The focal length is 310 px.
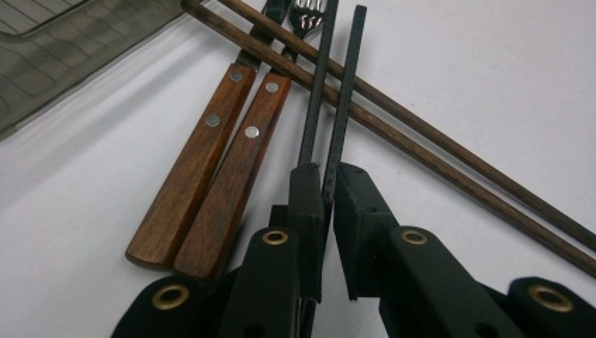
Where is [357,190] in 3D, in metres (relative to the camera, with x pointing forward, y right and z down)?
(0.082, 0.016, 0.006)

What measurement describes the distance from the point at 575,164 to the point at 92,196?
21.9 cm

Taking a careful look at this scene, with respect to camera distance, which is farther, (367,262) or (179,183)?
(179,183)

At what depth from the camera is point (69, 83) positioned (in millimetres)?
142

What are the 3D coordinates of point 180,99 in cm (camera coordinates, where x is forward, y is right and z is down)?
(15.0, -5.8, -3.4)

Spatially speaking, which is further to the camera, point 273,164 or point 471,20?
point 471,20

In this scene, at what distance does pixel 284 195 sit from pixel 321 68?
59 mm

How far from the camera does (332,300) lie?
110mm

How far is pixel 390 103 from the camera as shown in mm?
146

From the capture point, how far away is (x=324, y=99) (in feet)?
0.469

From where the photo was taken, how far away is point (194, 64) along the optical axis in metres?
0.161

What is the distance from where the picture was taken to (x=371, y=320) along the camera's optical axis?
0.108m

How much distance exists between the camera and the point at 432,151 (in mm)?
144

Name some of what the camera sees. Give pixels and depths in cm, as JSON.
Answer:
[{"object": "brown chopsticks", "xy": [432, 157], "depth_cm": 13.3}]

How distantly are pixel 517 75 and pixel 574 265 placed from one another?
10.6 centimetres

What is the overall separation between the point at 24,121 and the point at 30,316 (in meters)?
0.084

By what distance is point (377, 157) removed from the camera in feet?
0.462

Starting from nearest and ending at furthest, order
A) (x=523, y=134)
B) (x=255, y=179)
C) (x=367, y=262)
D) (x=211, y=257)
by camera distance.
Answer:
1. (x=367, y=262)
2. (x=211, y=257)
3. (x=255, y=179)
4. (x=523, y=134)
